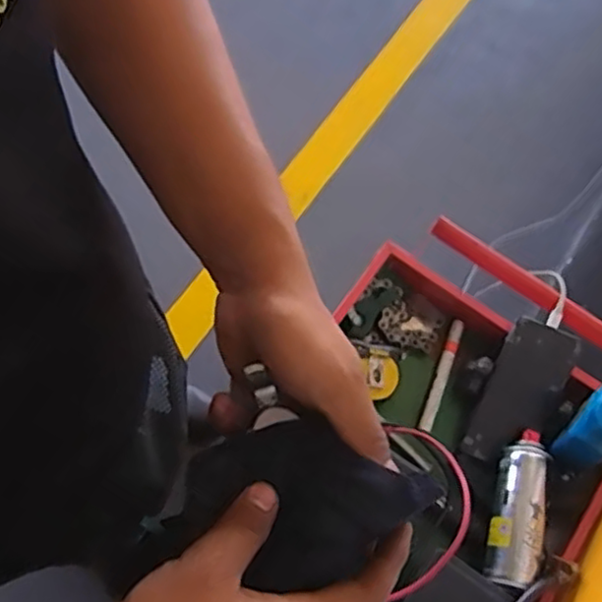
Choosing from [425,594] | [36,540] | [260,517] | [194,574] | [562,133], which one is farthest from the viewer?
[562,133]

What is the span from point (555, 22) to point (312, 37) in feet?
2.219

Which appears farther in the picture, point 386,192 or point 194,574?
point 386,192

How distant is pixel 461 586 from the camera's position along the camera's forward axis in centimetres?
61.5

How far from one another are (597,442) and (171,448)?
1.346 feet

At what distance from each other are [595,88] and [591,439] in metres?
1.481

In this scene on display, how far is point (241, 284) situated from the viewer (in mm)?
354

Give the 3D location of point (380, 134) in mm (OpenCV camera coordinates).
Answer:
(222, -469, 1938)

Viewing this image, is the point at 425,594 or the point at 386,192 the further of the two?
the point at 386,192

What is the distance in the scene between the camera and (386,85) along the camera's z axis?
1.936m

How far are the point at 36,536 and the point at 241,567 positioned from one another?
28.5 centimetres

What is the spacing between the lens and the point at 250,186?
0.349m

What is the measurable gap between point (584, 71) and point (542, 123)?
212mm

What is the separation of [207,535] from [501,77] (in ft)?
5.979

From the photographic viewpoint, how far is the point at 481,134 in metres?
1.829

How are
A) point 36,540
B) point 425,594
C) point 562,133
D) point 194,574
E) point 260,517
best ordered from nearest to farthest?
point 194,574 → point 260,517 → point 36,540 → point 425,594 → point 562,133

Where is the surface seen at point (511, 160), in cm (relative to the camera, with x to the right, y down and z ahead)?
(54.3, -36.1, 179.0)

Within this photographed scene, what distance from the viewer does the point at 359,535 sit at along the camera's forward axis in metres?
0.324

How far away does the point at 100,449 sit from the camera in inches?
19.81

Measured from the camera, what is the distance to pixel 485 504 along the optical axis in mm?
709

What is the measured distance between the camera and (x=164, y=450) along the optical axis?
1.866ft

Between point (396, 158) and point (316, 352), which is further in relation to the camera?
point (396, 158)

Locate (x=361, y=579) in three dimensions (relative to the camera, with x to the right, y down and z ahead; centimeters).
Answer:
(3.0, 13.7, 32.0)
